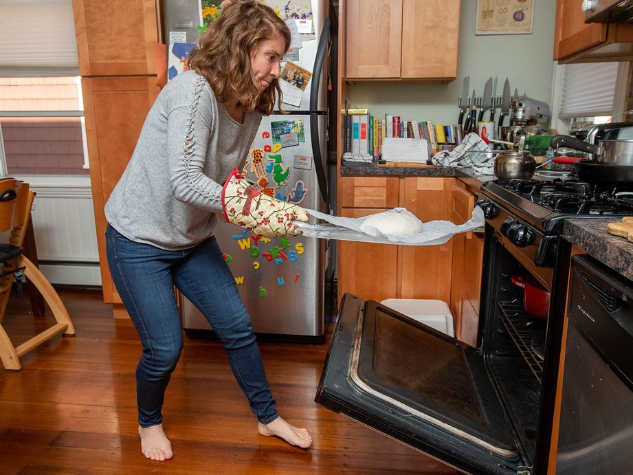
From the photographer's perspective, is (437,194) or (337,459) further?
(437,194)

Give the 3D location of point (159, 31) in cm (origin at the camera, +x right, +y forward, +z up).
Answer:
(-79, 241, 104)

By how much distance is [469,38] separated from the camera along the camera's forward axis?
9.96 feet

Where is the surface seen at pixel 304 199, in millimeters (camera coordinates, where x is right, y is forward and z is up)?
(-60, 2346, 190)

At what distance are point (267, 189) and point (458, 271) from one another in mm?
1026

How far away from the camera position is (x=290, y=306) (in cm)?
248

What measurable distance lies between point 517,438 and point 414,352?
1.24 feet

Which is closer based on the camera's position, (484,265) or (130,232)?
(130,232)

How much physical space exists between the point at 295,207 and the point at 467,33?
239cm

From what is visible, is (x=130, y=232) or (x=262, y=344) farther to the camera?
(x=262, y=344)

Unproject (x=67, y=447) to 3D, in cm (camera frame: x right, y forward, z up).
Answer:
(-90, 175, -76)

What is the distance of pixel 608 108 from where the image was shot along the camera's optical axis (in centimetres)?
246

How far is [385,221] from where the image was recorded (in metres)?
1.36

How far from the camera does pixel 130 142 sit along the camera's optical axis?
256 centimetres

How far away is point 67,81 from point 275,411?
8.98 feet

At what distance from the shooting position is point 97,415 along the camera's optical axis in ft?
6.36

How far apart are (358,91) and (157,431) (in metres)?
2.34

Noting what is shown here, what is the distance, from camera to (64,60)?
3125mm

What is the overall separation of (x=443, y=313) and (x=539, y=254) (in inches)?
55.7

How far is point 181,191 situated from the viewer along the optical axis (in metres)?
1.22

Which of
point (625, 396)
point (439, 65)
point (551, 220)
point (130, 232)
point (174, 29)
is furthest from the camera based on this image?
point (439, 65)

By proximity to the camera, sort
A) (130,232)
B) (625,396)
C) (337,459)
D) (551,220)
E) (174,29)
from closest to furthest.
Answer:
(625,396) → (551,220) → (130,232) → (337,459) → (174,29)

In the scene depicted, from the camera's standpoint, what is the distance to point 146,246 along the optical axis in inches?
56.2
